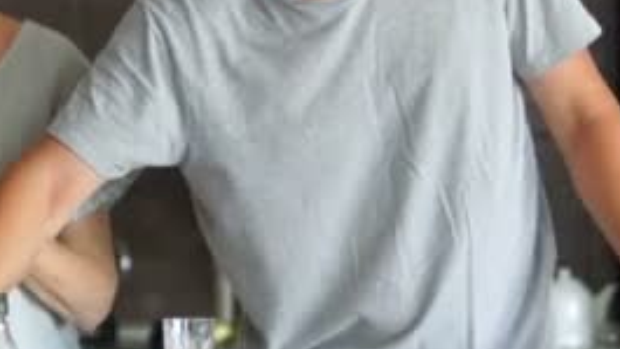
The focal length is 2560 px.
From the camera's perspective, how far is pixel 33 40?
3134 millimetres

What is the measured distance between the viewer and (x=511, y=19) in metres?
2.91

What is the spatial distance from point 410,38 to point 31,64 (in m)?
0.52

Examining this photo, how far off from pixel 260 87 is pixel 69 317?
0.44 metres

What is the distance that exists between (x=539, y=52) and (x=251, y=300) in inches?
17.1

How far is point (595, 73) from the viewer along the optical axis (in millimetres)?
3010

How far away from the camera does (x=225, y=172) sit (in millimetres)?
2896

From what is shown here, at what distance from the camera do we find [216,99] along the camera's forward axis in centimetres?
288

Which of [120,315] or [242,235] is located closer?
[242,235]

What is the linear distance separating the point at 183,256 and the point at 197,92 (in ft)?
7.53

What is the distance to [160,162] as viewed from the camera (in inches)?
115

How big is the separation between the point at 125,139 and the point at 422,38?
35cm

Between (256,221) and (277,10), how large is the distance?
0.24 meters

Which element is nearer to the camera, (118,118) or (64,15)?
(118,118)

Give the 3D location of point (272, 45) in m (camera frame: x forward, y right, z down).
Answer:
(2.87, -0.04, -0.14)

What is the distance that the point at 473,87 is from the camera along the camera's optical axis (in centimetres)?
287

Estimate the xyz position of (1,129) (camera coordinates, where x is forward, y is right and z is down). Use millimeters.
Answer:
(3079, -373, -54)

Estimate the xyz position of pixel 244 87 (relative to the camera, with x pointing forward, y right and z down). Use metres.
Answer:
(2.88, -0.07, -0.10)

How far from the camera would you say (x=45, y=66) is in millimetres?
3116

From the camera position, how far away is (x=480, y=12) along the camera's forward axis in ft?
9.43

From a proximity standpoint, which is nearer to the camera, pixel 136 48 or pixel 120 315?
pixel 136 48
